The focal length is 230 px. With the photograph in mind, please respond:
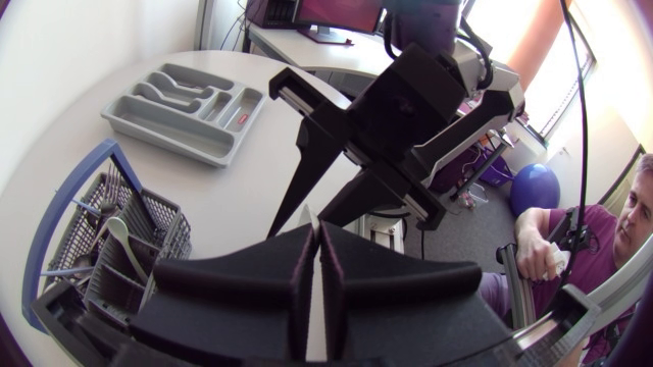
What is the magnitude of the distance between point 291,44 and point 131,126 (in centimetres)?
89.5

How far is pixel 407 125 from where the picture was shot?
131 mm

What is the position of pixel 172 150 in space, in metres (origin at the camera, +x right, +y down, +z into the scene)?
(-0.297, -0.033, 0.410)

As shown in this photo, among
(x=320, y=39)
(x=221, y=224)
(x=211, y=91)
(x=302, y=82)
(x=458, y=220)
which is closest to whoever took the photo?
(x=302, y=82)

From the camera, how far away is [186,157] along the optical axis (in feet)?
1.39

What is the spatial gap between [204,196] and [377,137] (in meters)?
0.35

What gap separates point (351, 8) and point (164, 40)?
1.02 metres

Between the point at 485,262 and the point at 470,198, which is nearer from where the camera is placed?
the point at 485,262

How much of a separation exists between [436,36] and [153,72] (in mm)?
669

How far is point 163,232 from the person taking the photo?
299 millimetres

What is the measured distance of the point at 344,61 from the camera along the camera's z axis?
1083 mm

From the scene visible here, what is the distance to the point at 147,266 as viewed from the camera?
22.5 cm

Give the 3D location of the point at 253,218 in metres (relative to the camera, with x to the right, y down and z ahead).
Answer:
(-0.111, 0.092, 0.389)

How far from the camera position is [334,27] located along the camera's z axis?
1160 mm

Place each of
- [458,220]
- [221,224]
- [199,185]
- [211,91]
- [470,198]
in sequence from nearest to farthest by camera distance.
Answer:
[221,224], [199,185], [211,91], [458,220], [470,198]

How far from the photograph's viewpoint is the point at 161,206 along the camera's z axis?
244 millimetres

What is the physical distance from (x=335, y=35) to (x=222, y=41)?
0.73 metres

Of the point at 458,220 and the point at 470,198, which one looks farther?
the point at 470,198

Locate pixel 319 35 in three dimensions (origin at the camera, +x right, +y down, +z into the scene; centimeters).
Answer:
(1.8, -80.4, 125.7)

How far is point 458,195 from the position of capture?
176.4 centimetres

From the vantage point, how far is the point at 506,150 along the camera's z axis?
7.991 feet

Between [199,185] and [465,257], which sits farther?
[465,257]

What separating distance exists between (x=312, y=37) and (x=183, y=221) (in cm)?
125.4
